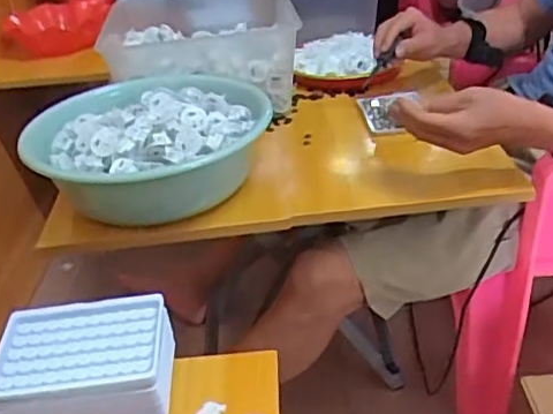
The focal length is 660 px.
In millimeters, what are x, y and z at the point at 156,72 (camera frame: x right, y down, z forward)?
(-166, -186, 925)

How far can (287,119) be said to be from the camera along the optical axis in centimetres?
100.7

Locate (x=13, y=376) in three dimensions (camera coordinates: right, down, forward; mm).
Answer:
(-204, 131, 519)

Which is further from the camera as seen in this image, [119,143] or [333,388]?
[333,388]

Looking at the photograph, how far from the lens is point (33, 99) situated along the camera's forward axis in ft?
4.090

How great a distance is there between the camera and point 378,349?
3.725 ft

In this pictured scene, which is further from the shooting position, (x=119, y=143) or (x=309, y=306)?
(x=309, y=306)

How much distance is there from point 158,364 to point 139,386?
2.7cm

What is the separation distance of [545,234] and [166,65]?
22.70 inches

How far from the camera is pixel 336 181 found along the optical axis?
89.1cm

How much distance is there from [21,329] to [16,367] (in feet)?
0.135

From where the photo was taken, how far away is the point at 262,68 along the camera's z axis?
0.966 metres

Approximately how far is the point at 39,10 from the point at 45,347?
0.990 meters

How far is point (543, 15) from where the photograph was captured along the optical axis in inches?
44.93

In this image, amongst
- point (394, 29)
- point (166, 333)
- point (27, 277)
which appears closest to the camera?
point (166, 333)

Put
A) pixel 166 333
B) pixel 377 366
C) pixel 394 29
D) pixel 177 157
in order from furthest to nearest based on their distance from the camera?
pixel 377 366, pixel 394 29, pixel 177 157, pixel 166 333

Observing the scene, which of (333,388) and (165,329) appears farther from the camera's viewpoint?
(333,388)

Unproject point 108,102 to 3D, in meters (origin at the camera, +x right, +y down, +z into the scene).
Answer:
(-0.216, -0.135, 0.866)

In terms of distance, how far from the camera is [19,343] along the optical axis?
549 millimetres

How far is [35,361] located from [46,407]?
1.64 inches

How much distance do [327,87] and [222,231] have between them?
397 mm

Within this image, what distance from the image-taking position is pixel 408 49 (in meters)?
1.017

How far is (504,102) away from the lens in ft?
2.451
